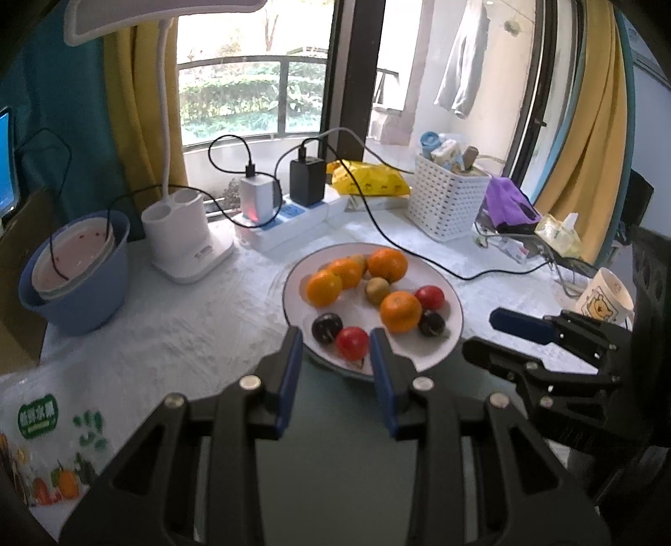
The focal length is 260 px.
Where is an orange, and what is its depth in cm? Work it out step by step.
Location: (399, 310)
Endpoints: (391, 293), (410, 330)
Size in pixels = √((410 - 391)² + (330 - 293)²) = 42 px
True size ≈ 3.9 cm
Distance = focal length × true size / size in pixels = 260 × 3.9 / 42 = 24.1 cm
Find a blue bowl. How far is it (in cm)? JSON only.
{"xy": [113, 281], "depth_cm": 18.4}
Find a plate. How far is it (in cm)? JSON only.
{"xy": [427, 351], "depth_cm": 21.6}
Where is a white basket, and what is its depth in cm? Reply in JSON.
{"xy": [443, 203], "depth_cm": 34.2}
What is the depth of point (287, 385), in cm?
8.1
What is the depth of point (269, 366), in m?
0.089
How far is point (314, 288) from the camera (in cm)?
24.2
